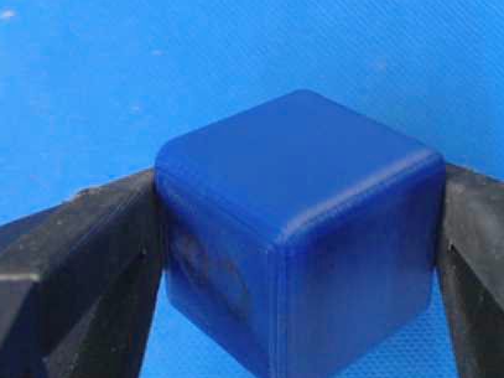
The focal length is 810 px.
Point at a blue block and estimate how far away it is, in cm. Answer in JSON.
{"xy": [301, 234], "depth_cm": 12.4}
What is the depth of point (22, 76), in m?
0.201
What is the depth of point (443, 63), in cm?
19.7
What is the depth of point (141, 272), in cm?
14.2
